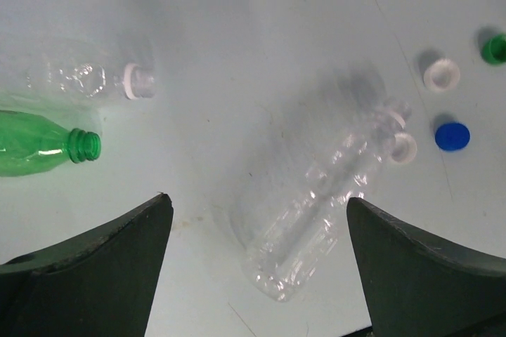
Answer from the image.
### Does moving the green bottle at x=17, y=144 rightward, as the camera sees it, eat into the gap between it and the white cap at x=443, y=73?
yes

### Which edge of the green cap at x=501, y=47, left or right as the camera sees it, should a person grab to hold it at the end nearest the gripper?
left

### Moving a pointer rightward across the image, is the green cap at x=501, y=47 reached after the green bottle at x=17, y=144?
yes

